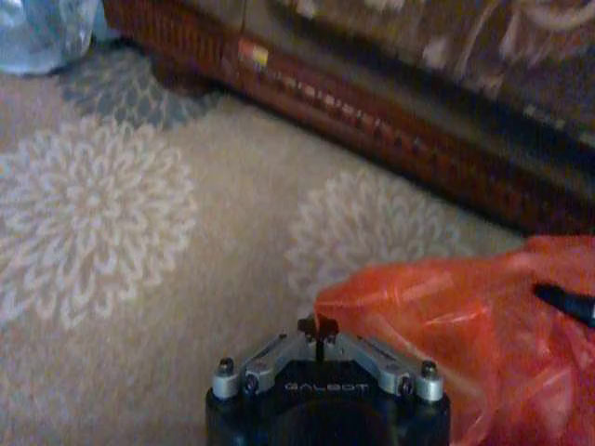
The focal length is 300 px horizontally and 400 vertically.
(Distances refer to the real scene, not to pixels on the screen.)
The spot at [460, 194] and the spot at [459, 77]: distance? That's roughly 9.7in.
Can you see whether the spot at [460, 194] or the spot at [158, 201] is farther from the camera? The more distant is the spot at [460, 194].
I'd like the distance from the camera to the spot at [291, 43]. Estimated at 21.8in.
Which sits in front relative to the camera, the spot at [459, 77] or the spot at [281, 72]? Going with the spot at [459, 77].
